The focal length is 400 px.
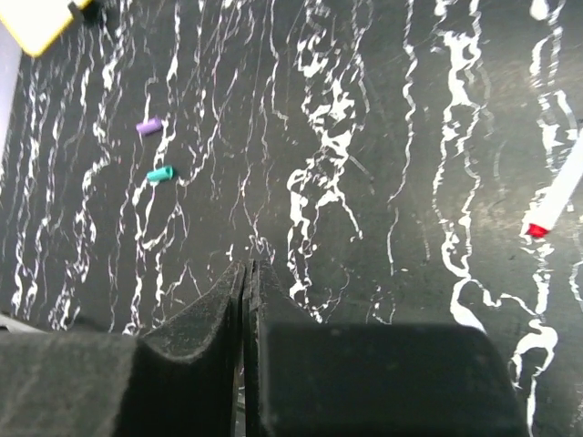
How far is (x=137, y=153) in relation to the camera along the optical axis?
47.9cm

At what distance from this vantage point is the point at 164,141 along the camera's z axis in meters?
0.46

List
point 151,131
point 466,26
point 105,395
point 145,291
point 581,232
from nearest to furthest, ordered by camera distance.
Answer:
point 105,395, point 581,232, point 466,26, point 145,291, point 151,131

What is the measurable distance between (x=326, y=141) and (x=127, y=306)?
295 millimetres

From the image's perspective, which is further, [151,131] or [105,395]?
[151,131]

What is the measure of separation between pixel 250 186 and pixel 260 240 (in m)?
0.06

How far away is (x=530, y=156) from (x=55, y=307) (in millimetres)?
563

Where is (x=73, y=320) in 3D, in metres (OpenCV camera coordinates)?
(-0.283, 0.132, 0.492)

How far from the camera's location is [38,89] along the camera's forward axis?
0.61m

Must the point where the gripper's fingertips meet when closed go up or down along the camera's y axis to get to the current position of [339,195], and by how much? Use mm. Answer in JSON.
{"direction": "up", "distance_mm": 39}

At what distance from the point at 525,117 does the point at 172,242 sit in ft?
1.13

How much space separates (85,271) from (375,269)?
376mm

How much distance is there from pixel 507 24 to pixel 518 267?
18.2 centimetres

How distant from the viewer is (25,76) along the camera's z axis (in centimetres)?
63.7

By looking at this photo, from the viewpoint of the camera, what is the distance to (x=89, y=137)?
529 mm

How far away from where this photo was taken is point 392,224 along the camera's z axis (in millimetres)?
324

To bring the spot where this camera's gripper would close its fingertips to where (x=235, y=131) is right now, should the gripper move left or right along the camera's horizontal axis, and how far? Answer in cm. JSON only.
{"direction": "left", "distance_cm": 4.2}

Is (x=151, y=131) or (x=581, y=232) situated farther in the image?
(x=151, y=131)

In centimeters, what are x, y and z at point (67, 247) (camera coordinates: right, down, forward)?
(-30.5, 3.9, 51.9)

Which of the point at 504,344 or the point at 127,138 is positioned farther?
the point at 127,138

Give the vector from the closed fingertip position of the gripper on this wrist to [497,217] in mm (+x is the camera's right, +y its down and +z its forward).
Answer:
(164, -20, 142)

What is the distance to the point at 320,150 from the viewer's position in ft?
1.19

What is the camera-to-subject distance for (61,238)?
20.82 inches

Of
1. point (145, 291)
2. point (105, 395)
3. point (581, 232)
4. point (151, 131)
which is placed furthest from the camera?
point (151, 131)

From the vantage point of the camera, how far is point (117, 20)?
0.54m

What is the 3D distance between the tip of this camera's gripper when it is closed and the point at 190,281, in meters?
0.28

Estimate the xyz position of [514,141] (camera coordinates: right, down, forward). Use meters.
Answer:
(0.160, -0.055, 0.292)
